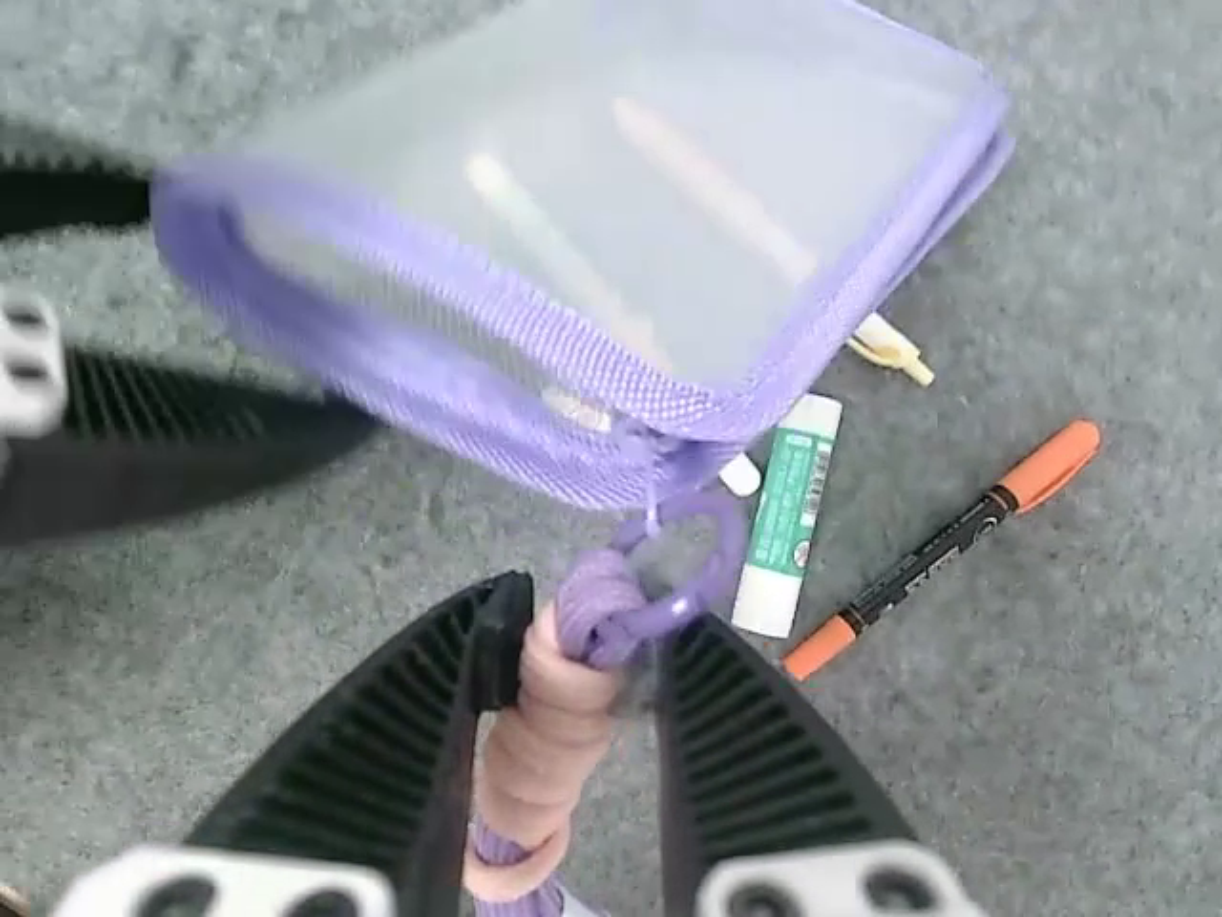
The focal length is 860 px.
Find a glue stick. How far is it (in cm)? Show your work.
Position in the image: (787, 512)
Edge pixels: (759, 633), (813, 395)
Size in the image = sqrt((813 - 759)^2 + (633 - 395)^2) = 244 px
Physical size ≈ 8.5 cm
Depth = focal length * physical size / size in the image = 860 * 8.5 / 244 = 30.0 cm
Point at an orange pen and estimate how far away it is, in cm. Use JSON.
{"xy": [946, 551], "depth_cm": 30.4}
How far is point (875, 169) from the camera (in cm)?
30.1
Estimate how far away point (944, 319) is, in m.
0.312
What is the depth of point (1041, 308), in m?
0.317
